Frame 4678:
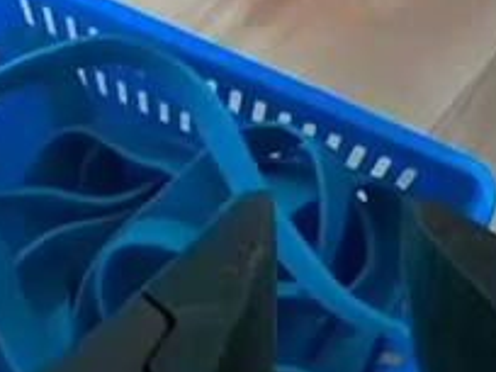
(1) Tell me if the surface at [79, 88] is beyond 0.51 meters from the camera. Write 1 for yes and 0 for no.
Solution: 0
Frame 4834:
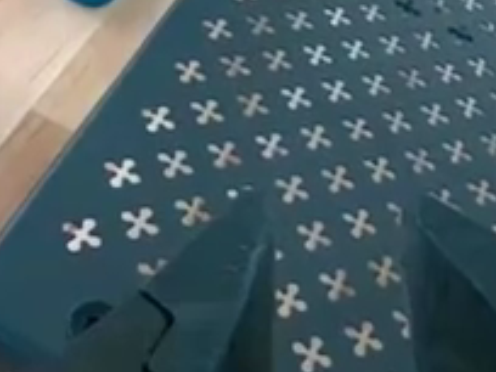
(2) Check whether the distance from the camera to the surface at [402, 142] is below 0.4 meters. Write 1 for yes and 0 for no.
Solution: 1
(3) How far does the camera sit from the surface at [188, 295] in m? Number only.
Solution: 0.077
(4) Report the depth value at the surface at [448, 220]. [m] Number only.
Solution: 0.095
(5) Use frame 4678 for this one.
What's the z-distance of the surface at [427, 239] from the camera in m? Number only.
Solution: 0.091
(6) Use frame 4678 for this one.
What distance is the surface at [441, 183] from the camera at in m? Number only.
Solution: 0.194
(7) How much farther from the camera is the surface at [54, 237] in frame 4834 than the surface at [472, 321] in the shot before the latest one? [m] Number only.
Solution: 0.071
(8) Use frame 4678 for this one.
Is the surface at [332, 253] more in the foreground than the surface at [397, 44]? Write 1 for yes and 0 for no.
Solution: 1
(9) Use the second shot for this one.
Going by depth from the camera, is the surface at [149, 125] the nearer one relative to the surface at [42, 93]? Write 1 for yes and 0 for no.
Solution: 1
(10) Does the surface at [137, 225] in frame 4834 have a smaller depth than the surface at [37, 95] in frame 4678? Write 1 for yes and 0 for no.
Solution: 1
